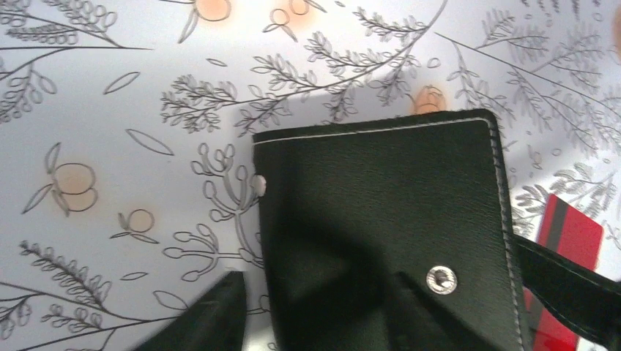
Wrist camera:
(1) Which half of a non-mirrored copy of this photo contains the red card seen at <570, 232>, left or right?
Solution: right
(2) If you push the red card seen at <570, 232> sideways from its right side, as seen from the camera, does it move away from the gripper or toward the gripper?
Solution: toward the gripper
